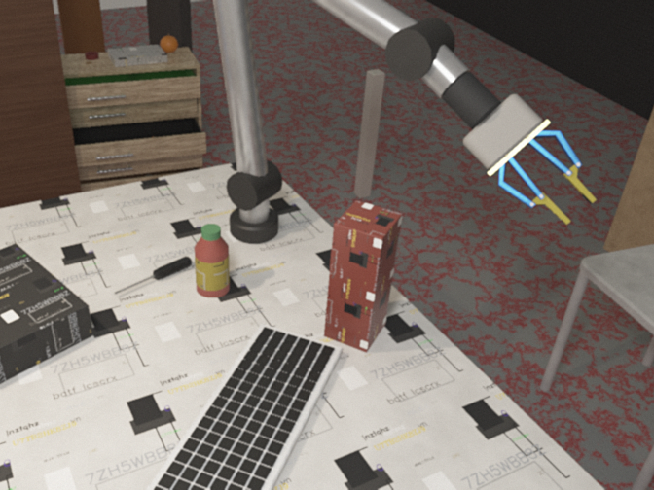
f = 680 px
the box seen at (5,312) camera distance - 0.92 meters.
depth to the screwdriver seen at (165,270) - 1.10 meters.
the bottle seen at (211,262) z distance from camera - 1.04 meters.
est. distance the screwdriver seen at (165,270) to the bottle seen at (211,262) - 0.11 meters.
3D distance between the box seen at (5,312) and the point at (262,153) - 0.48 meters.
